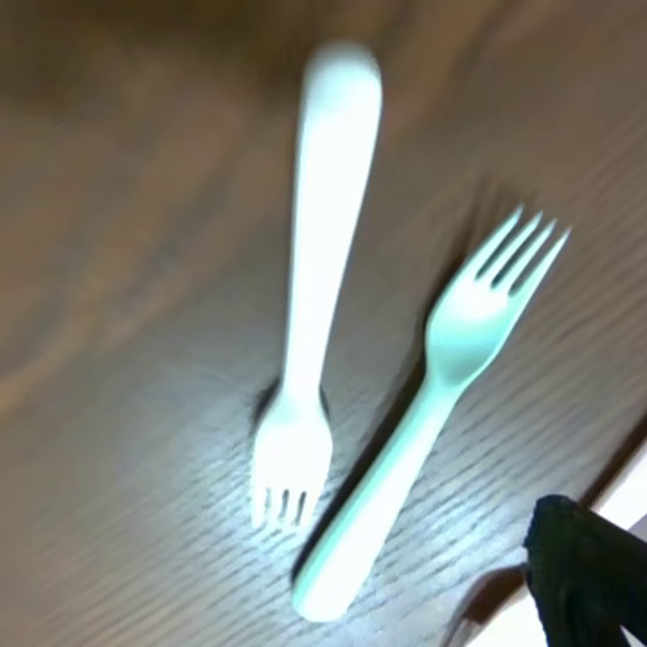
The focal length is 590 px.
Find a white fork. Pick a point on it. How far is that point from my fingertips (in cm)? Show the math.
Where the fingertips would meet: pixel (248, 535), depth: about 9.5 cm
White fork: pixel (340, 110), depth: about 16.7 cm
Ahead = object depth - fingertip depth = 16.7 - 9.5 = 7.2 cm
Right of the fingertips: about 2.6 cm
Down from the fingertips: about -9.5 cm
Distance = sqrt(ahead^2 + right^2 + down^2) = sqrt(7.2^2 + 2.6^2 + (-9.5)^2) = 12.2 cm
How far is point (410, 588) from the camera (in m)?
0.218
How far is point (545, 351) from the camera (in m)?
0.191
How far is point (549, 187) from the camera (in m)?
0.178
